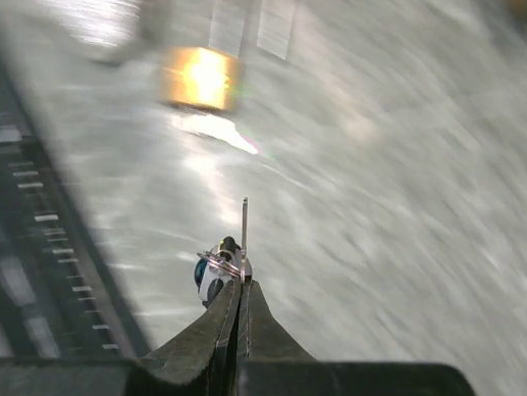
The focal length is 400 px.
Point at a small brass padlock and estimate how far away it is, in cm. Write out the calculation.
Location: (200, 80)
Opposite edges: (197, 108), (204, 48)
Size in the image = √((204 - 197)² + (108 - 48)²) = 60 px
Actual size ≈ 4.8 cm
Distance = focal length · actual size / size in the image = 400 · 4.8 / 60 = 32.0 cm
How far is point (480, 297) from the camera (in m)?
0.289
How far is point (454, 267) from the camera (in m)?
0.294
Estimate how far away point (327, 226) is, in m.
0.318
